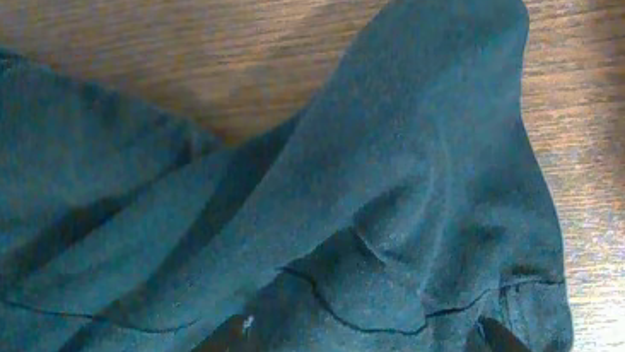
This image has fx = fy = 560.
Q1. Measured only along the gripper's pointing direction, how far away from the fingertips is the fabric seen at (x=52, y=234)? Answer in cm. Answer in JSON.
A1. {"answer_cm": 11.1}

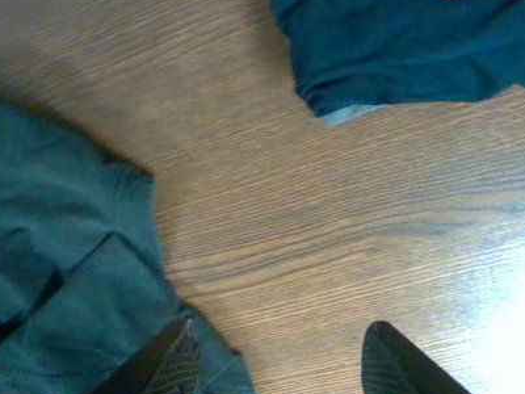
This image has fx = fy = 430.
Q2. Measured only along the gripper's pointing direction, how far away from the fingertips is the fabric seen at (x=17, y=293)? Answer in cm. Answer in JSON.
A2. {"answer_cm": 18.8}

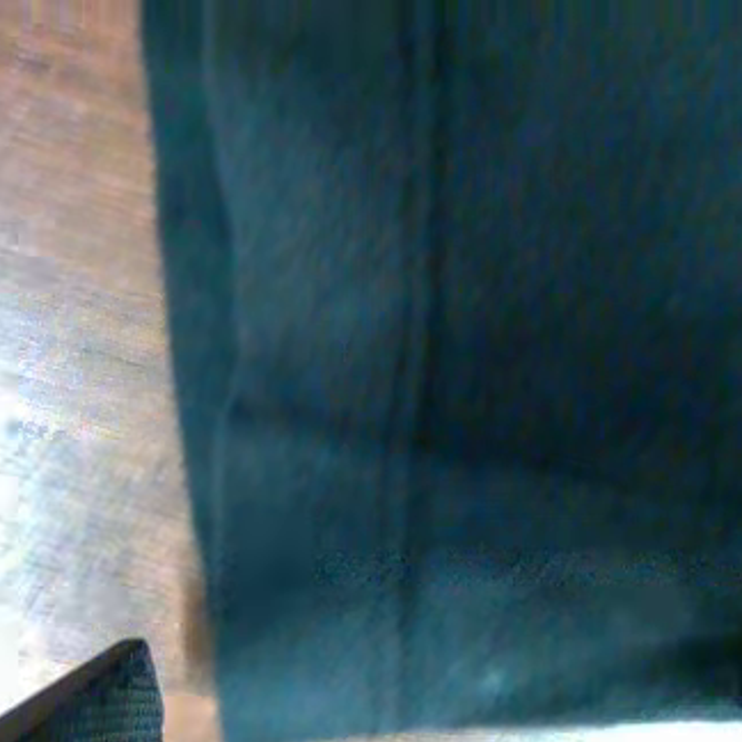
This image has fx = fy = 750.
Q3. Measured only along the gripper's pointing direction, how far away from the fingertips is the fabric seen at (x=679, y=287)? Answer in cm. Answer in JSON.
A3. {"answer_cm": 1.2}

